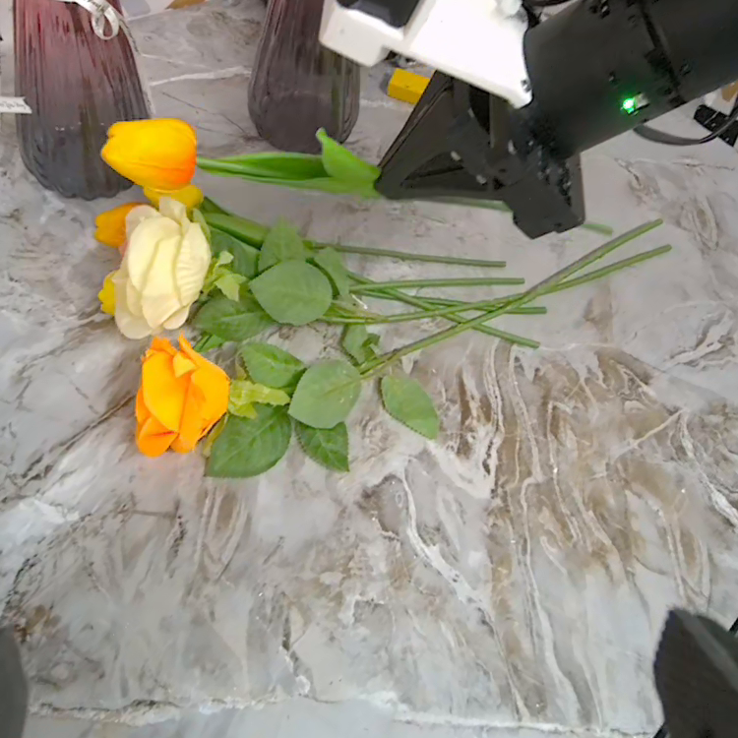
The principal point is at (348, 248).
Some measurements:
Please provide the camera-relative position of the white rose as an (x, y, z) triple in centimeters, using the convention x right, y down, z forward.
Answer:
(-11.0, 0.1, 40.2)
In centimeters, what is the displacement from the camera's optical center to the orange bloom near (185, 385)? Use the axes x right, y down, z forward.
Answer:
(-9.3, 5.8, 39.6)
